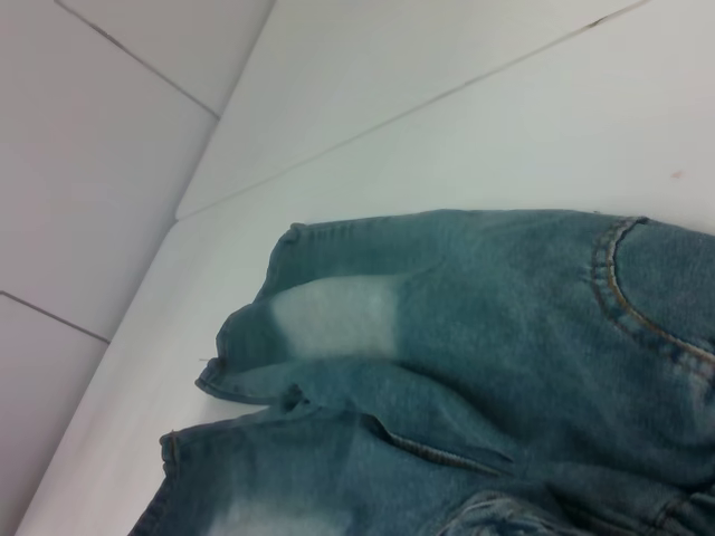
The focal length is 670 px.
Depth check: which is nearer the camera, the spot at pixel x=542, y=494 or the spot at pixel x=237, y=87? Use a full sentence.
Answer: The spot at pixel x=542, y=494 and the spot at pixel x=237, y=87 differ in depth, and the closer of them is the spot at pixel x=542, y=494.
Could you check if the spot at pixel x=427, y=408 is closer to the camera than 600 millimeters?
Answer: yes
Find the depth of the tiled wall at x=91, y=168. Use a full sentence.
Answer: From where the picture was taken, the tiled wall at x=91, y=168 is about 912 millimeters away.
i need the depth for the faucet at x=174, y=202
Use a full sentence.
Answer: This image doesn't seem to have a faucet in it.
